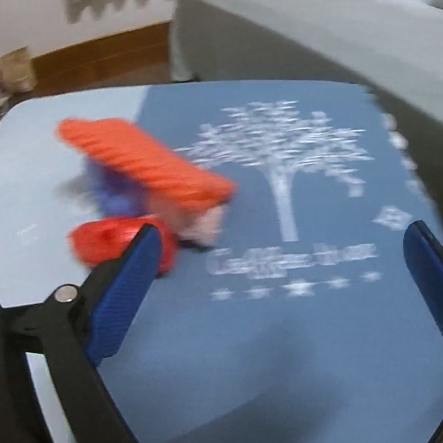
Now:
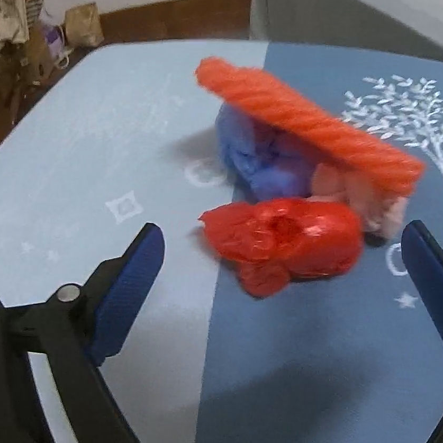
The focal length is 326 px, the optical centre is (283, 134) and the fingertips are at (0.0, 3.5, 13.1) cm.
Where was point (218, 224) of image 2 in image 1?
[76, 239]
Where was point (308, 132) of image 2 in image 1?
[123, 168]
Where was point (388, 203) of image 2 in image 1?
[192, 217]
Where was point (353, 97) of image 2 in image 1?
[209, 128]
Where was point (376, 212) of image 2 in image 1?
[185, 225]
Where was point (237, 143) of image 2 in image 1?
[94, 179]
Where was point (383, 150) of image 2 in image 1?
[173, 176]
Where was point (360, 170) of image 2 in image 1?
[161, 193]
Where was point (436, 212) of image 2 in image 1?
[257, 221]
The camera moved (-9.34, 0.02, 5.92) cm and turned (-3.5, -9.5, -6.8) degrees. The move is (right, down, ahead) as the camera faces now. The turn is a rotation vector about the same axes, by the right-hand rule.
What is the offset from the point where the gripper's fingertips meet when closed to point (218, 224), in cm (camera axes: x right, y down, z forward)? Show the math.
Match in image 1: (76, 239)
Lens distortion: too large to triangulate
Depth ≈ 17.2 cm
Right of the camera ≈ -3.5 cm
Down from the camera ≈ 4.9 cm
From the fingertips = (right, down, depth) − fingertips = (-3.5, 4.9, 17.2) − (0.0, 3.5, 13.1) = (-3.5, 1.4, 4.1) cm
If I closed now, would that point be between the fingertips? no
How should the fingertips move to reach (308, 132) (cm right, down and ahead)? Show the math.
Match in image 1: (123, 168)
Lens distortion: too large to triangulate
Depth ≈ 17.5 cm
Right of the camera = (x − centre x) × depth ÷ focal length = (308 − 283) × 17.5 ÷ 326 = 1.3 cm
Down from the camera = (y − centre y) × depth ÷ focal length = (132 − 134) × 17.5 ÷ 326 = -0.1 cm
From the fingertips = (right, down, depth) − fingertips = (1.3, -0.1, 17.5) − (0.0, 3.5, 13.1) = (1.3, -3.6, 4.4) cm
If I closed now, would that point be between the fingertips? no
